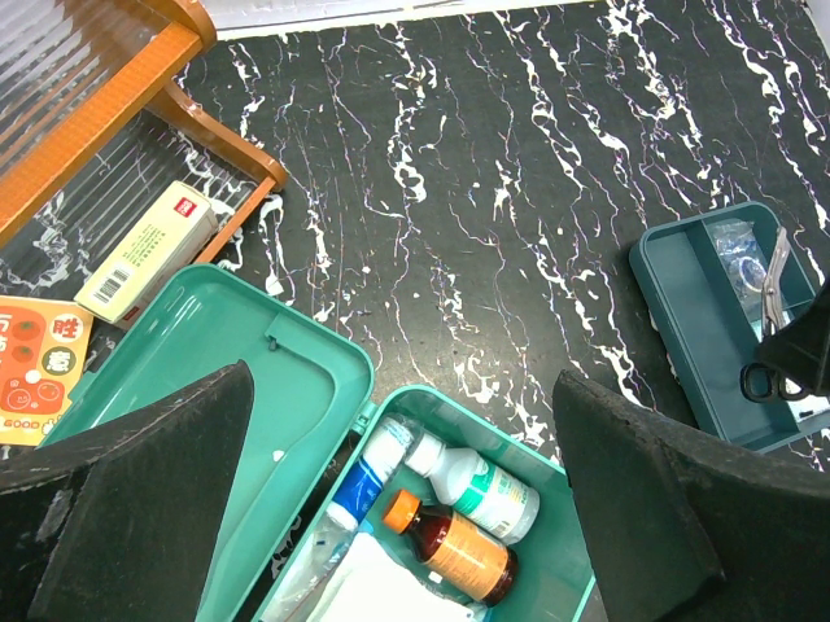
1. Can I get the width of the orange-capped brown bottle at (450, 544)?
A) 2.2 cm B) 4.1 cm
B) 4.1 cm
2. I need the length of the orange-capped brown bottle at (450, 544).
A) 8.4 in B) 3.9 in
B) 3.9 in
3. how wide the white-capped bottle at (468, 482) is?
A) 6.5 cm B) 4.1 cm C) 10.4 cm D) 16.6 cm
B) 4.1 cm
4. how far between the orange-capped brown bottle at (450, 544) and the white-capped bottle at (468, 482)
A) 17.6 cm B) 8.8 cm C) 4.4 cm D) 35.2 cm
C) 4.4 cm
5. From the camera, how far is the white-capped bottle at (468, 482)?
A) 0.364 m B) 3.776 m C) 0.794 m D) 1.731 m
A) 0.364 m
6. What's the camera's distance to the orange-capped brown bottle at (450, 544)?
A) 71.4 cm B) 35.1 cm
B) 35.1 cm
